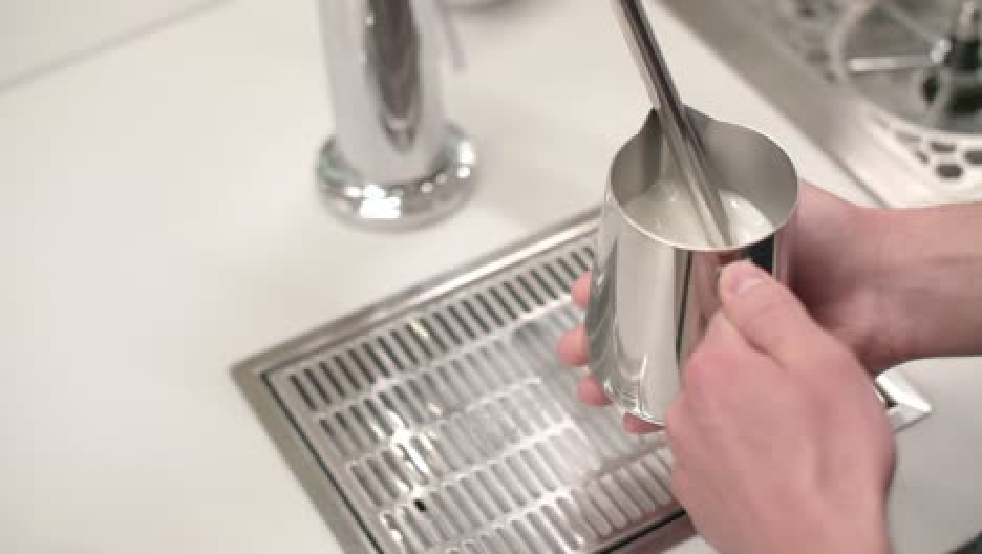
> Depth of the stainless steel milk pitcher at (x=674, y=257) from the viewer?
Estimated at 69.3 cm.
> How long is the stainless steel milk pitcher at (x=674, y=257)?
Roughly 10.4 cm at its longest.
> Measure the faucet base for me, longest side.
Somewhere around 6.5 cm.
